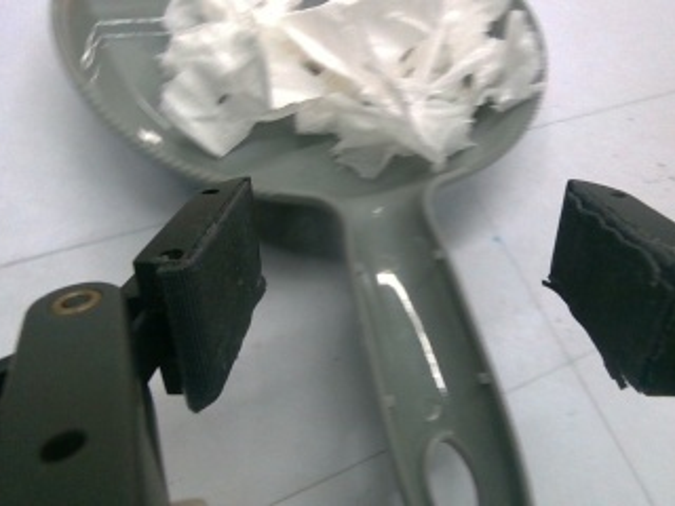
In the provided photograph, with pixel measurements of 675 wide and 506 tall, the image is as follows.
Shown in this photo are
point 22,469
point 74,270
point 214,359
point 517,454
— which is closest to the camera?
point 22,469

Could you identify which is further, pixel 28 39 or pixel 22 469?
pixel 28 39

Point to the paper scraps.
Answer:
(355, 72)

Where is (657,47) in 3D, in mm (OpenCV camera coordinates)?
(164, -106, 218)

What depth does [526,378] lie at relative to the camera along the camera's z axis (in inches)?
5.43

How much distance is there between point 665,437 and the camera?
0.434 ft

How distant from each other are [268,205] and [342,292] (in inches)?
1.58

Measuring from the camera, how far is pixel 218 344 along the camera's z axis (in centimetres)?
8.5

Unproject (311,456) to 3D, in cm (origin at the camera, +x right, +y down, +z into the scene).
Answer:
(-0.7, 5.6, 12.5)

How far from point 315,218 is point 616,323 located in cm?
10.0

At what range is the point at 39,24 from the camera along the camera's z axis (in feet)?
0.61

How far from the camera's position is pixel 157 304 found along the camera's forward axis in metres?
0.08

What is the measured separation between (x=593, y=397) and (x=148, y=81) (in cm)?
18.9

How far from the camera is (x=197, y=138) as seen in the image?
0.16 metres

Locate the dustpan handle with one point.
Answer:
(408, 317)

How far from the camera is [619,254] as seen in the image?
0.268 ft

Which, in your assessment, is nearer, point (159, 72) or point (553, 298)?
point (553, 298)

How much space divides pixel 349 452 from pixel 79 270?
96 mm

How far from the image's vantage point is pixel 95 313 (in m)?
0.07
